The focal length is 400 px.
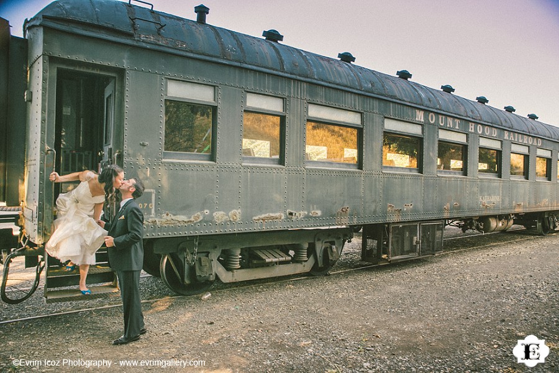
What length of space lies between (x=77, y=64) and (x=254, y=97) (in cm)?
225

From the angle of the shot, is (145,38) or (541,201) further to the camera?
(541,201)

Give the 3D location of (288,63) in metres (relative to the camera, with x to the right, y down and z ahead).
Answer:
(0.14, -1.87, 6.04)

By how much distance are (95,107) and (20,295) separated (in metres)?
2.84

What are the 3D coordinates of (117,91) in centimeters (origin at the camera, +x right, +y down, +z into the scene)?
(-191, -112, 468)

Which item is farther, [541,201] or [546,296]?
[541,201]

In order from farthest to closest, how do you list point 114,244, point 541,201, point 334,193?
point 541,201, point 334,193, point 114,244

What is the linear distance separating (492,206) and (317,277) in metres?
5.66

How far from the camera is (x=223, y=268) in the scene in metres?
5.65

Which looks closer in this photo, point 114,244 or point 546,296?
point 114,244

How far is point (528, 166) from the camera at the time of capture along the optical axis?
11.3m

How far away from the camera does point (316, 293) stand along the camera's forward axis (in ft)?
19.3

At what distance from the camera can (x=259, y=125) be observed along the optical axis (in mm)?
5766

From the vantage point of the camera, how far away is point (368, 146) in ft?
23.0

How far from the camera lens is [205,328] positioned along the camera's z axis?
443 cm

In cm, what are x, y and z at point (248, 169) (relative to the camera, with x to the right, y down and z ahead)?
(-44, -24, 555)

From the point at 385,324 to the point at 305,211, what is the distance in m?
2.09

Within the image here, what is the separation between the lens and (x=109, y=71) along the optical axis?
4.66 metres

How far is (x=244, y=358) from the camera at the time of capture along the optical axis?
3.67m

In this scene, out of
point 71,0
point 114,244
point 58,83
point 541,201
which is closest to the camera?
point 114,244

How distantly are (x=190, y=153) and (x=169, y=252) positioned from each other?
1317 mm

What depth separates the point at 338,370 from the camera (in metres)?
3.47

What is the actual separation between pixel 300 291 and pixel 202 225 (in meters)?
1.89
